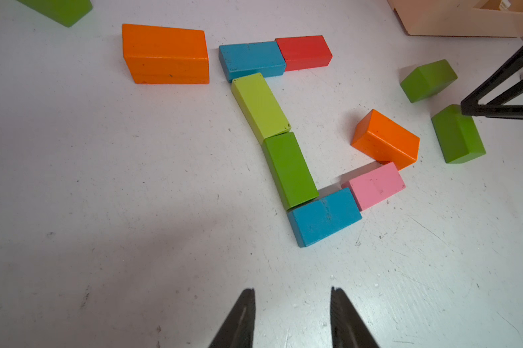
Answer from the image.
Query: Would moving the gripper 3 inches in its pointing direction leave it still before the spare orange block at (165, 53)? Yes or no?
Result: Yes
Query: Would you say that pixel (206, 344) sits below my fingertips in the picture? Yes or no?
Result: Yes.
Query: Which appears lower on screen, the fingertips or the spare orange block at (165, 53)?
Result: In the shot, the fingertips appear lower than the spare orange block at (165, 53).
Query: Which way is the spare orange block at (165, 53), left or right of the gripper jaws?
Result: Left for the spare orange block at (165, 53).
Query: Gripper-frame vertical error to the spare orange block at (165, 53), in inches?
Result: Approximately 3.5 inches up.
